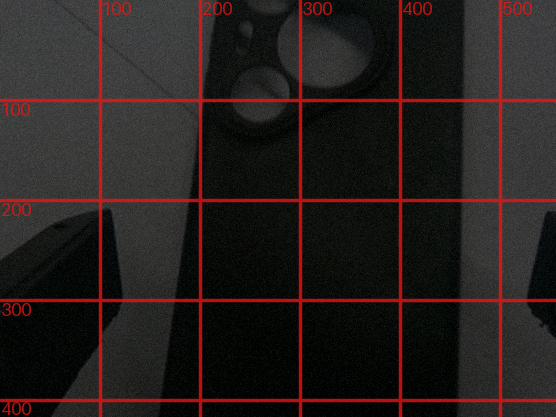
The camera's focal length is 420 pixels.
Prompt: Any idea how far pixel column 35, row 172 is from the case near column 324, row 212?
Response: About 95 mm.

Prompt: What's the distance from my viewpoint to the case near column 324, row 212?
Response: About 121 mm.

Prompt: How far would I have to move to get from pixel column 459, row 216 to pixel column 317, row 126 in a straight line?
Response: About 49 mm.

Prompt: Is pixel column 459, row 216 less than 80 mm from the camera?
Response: Nope.

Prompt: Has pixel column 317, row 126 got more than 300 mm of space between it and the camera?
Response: Nope.

